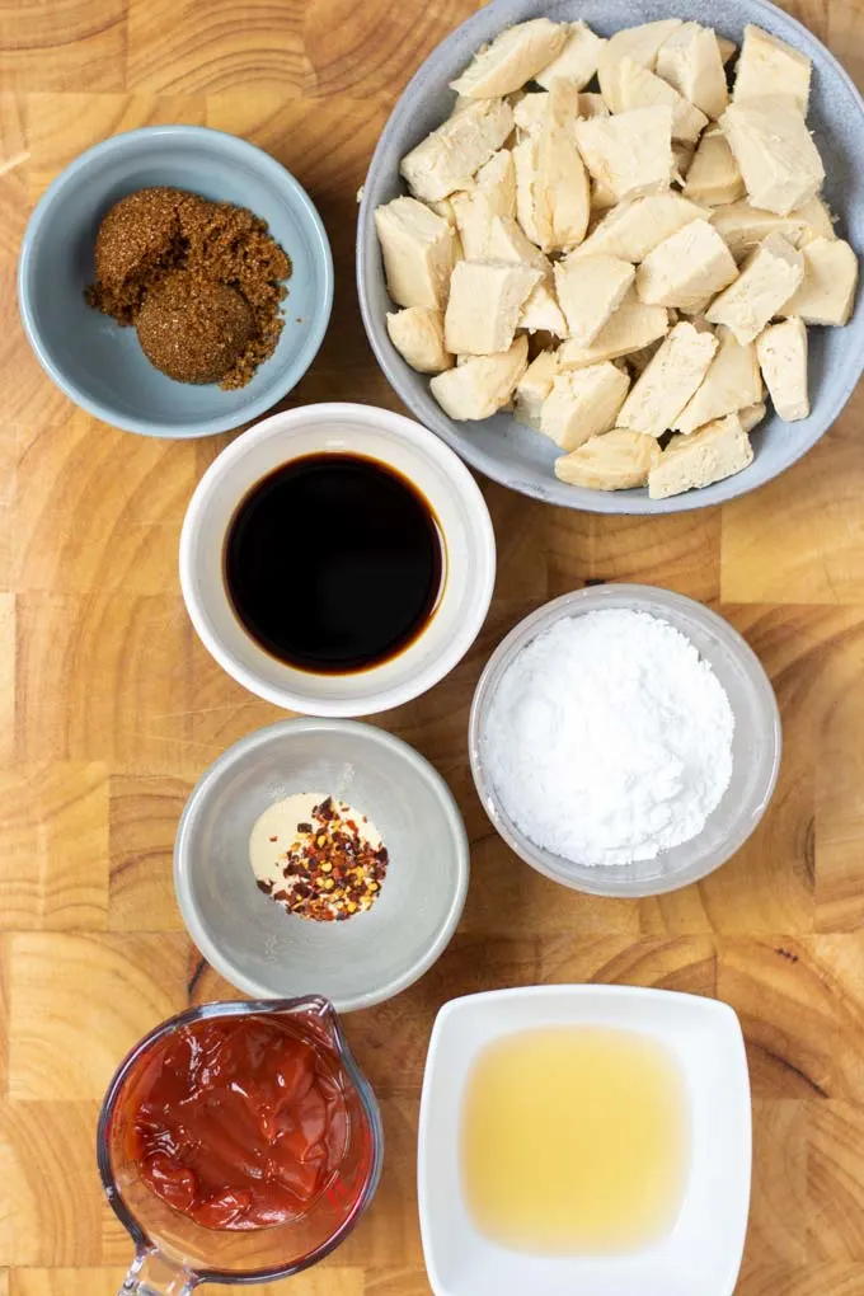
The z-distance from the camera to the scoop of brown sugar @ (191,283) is 25 in.
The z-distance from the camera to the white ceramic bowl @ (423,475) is 25 in.
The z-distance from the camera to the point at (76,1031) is 26 in.
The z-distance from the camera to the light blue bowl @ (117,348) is 25 in.
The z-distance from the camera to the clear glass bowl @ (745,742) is 25 in.
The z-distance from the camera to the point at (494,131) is 24 in.
